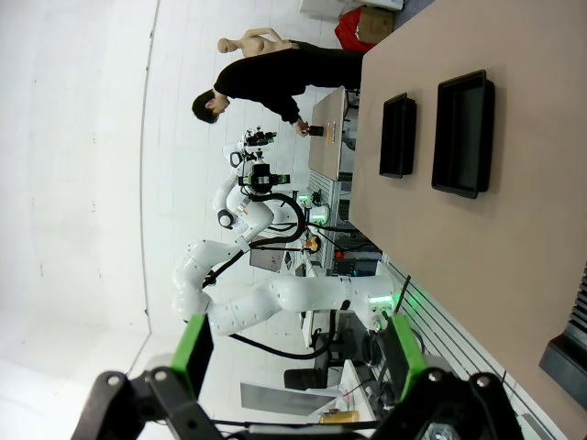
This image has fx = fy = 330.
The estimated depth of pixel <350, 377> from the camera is 1.2 m.
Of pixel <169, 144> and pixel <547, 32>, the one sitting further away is pixel <169, 144>.
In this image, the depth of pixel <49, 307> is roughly 3.4 m.
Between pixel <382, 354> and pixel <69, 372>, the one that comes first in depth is pixel <382, 354>.
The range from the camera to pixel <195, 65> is 3.2 m.
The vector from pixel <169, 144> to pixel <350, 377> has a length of 3.0 m.
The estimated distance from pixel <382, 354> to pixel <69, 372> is 3.4 m.
